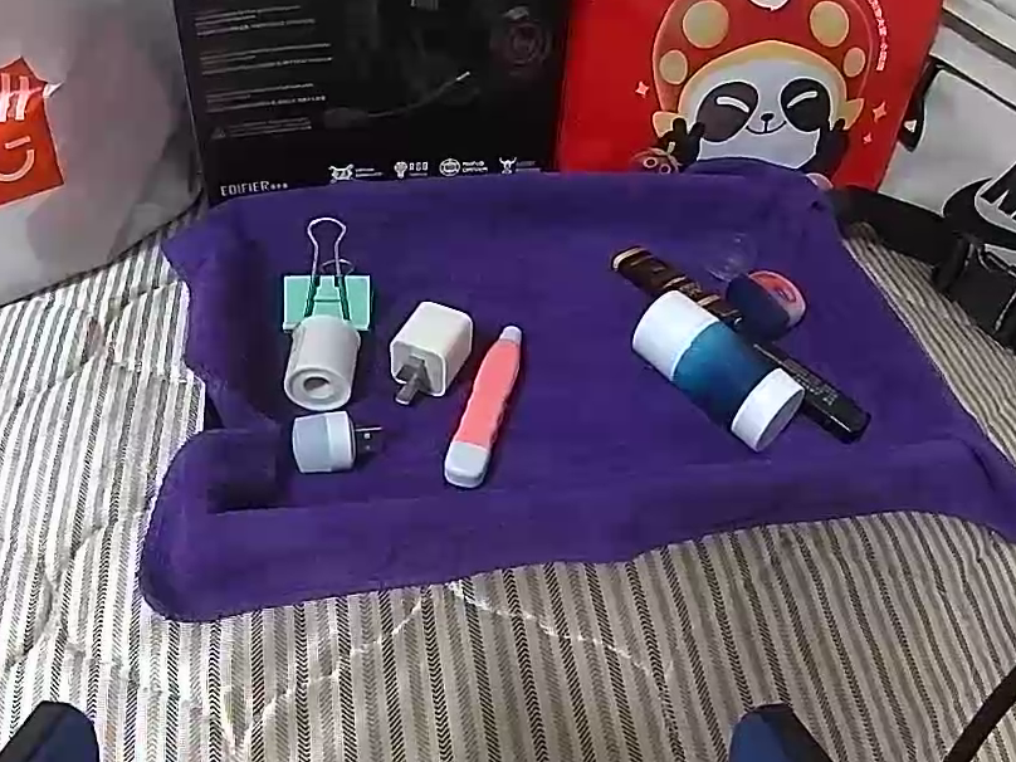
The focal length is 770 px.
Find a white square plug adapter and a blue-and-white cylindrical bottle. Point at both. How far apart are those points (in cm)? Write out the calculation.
White square plug adapter: at (430, 351), depth ≈ 31.6 cm
Blue-and-white cylindrical bottle: at (717, 370), depth ≈ 30.7 cm
Difference in the image plane ≈ 12.2 cm
Depth difference = 31.6 − 30.7 = 0.9 cm
Distance = √(difference in the image plane² + depth difference²) = √(12.2² + 0.9²) = 12.2 cm
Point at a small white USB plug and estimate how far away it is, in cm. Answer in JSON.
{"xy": [330, 445], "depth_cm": 29.7}
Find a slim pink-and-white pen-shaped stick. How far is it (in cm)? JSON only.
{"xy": [484, 408], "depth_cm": 31.6}
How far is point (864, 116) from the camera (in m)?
0.384
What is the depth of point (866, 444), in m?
0.319
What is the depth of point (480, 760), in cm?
24.7
